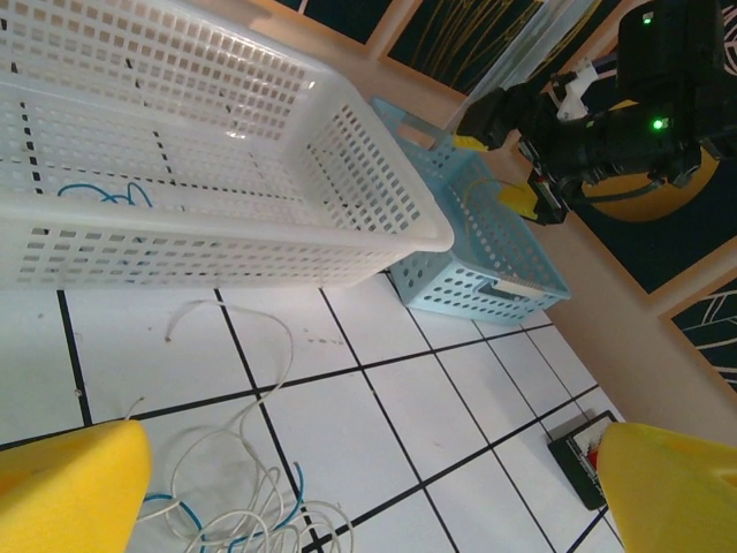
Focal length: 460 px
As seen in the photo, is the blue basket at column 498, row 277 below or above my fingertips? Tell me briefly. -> In the photo, the blue basket at column 498, row 277 is above the fingertips.
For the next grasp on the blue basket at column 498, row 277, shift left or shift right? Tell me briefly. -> Easy: right.
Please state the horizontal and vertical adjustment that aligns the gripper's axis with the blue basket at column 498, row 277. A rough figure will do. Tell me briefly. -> It's 5 in right and 5 in down.
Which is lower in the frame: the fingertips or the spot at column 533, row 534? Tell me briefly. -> In the frame, the spot at column 533, row 534 appears lower than the fingertips.
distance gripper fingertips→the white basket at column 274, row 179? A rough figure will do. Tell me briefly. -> It's 16 in.
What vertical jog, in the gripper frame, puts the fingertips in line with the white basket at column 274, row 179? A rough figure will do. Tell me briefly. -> Move the gripper 2 in down.
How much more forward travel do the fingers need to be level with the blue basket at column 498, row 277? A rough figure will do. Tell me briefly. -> 13 in or so.
